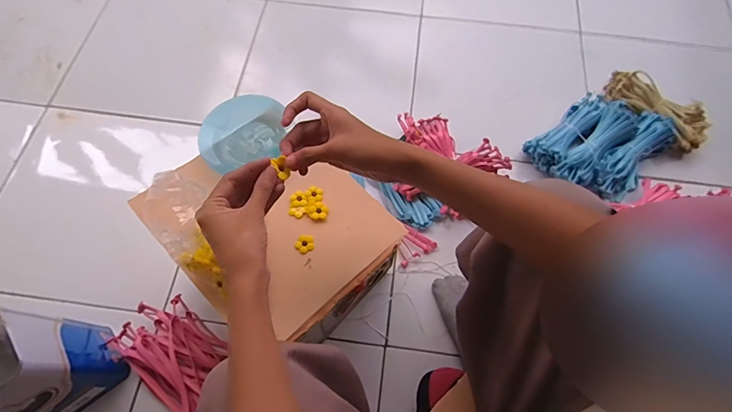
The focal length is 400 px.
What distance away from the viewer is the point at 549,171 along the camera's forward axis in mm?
783

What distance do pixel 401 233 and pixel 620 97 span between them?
2.170 ft

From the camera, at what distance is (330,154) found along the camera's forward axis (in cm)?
37.9

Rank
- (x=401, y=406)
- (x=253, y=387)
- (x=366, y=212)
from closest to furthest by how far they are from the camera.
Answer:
(x=253, y=387) < (x=366, y=212) < (x=401, y=406)

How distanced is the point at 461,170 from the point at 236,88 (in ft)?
2.26

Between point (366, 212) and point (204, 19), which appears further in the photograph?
point (204, 19)

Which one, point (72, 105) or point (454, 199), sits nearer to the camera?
point (454, 199)

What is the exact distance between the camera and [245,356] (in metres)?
0.32

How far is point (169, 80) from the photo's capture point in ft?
3.02

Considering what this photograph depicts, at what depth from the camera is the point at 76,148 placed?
80.5cm

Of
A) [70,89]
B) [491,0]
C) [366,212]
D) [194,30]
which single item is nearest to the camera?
[366,212]

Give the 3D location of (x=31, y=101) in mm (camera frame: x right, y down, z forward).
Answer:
(-716, -224, 859)

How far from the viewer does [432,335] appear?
2.240ft

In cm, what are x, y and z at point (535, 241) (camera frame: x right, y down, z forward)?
(15.0, 3.1, 35.5)

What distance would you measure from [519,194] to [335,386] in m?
0.28

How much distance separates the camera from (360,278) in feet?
1.61

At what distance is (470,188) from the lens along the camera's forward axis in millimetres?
362

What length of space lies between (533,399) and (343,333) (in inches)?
14.31

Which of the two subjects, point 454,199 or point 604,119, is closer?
point 454,199

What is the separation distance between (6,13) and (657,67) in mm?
1598

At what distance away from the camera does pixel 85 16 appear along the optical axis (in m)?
0.96

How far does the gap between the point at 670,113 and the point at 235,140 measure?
0.84 metres

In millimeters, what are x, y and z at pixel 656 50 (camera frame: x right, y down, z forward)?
(712, -381, 983)
